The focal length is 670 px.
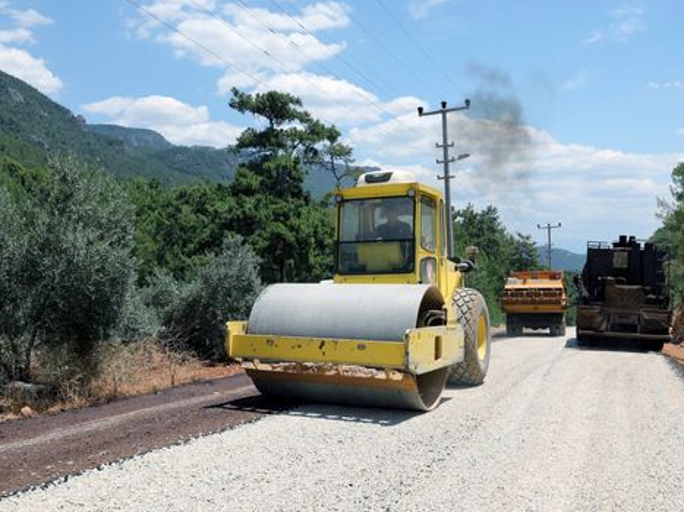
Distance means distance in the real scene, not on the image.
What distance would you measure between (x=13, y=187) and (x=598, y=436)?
61742 mm

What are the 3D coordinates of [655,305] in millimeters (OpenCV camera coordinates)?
(9506, 1486, 21040)

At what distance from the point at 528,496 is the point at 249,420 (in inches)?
145

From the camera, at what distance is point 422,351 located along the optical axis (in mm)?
8066

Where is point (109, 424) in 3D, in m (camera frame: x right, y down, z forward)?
(-2.84, 2.06, 8.09)

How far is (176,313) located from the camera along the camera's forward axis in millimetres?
17712

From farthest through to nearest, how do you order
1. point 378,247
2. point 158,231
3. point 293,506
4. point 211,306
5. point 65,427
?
point 158,231 > point 211,306 > point 378,247 > point 65,427 > point 293,506

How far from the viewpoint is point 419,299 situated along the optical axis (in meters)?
8.36

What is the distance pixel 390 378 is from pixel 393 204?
10.0 feet

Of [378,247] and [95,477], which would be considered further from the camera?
[378,247]

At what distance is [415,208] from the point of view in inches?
391

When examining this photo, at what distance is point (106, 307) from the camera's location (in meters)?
11.6

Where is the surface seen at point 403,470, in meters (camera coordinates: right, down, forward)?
(0.56, 1.97, 6.25)

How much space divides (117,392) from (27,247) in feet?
9.35

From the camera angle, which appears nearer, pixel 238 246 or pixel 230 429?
pixel 230 429

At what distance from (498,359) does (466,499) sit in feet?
36.7

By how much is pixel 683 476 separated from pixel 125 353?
8.71m

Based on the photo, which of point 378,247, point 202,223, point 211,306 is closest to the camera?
point 378,247

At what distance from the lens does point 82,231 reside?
11306 millimetres

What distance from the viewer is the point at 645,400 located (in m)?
10.5

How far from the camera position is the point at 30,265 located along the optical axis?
11.0m

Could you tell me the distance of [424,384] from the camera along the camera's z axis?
914 centimetres
